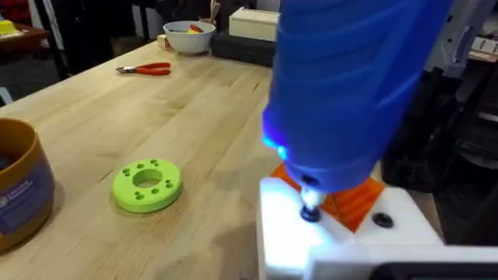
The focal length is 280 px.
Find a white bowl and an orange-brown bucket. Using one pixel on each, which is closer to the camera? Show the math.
White bowl: at (189, 35), depth ≈ 78.7 cm
Orange-brown bucket: at (19, 190), depth ≈ 28.0 cm
Comparison: 28.0 < 78.7
Answer: orange-brown bucket
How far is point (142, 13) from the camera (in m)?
2.52
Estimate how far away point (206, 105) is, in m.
0.60
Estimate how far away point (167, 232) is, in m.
0.33
